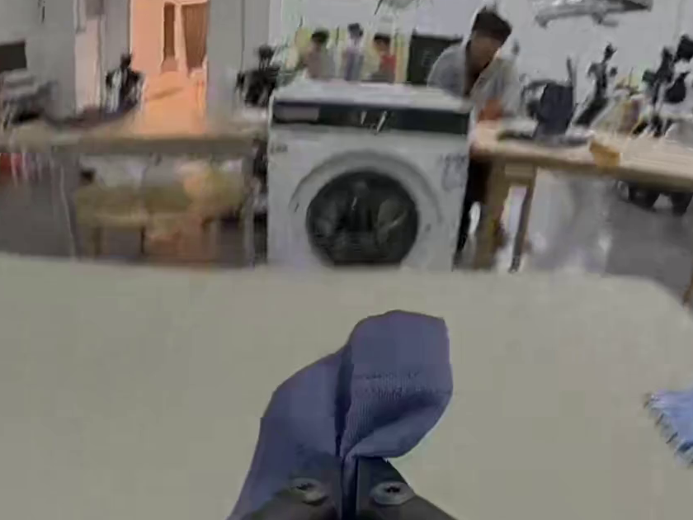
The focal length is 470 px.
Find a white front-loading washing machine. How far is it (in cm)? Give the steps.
Pixel: (366, 159)
Endpoints: (268, 171), (465, 181)
Apparent size = sqrt((465 - 268)**2 + (181 - 171)**2) = 197 px
True size ~ 58.1 cm
Depth = focal length * true size / apparent size = 470 * 58.1 / 197 = 138.6 cm
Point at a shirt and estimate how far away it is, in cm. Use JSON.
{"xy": [498, 84], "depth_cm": 217.0}
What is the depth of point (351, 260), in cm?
148.2
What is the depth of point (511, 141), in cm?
145.2
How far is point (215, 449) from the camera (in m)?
0.49
